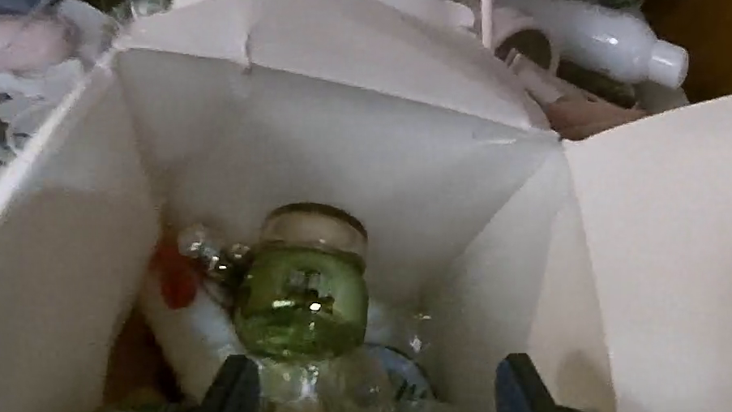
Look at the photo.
To grasp the jar at pixel (301, 301), the gripper must open about 4 centimetres.
Measured from the camera, the farther of the jar at pixel (301, 301) and the box at pixel (661, 260) is the jar.
